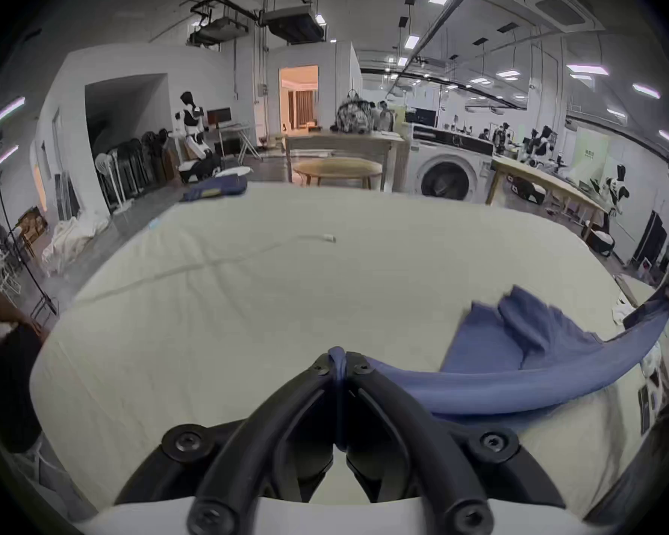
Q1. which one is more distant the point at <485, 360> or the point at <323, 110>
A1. The point at <323, 110>

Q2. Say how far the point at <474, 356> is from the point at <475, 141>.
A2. 135.8 centimeters

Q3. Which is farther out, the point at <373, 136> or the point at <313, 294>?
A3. The point at <373, 136>

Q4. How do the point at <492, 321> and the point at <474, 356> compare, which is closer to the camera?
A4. The point at <474, 356>

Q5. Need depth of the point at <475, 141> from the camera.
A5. 100.3 centimeters

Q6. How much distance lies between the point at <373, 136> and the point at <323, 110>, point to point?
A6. 498.6 centimeters

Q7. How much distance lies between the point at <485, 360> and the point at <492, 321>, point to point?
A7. 9.2 centimeters

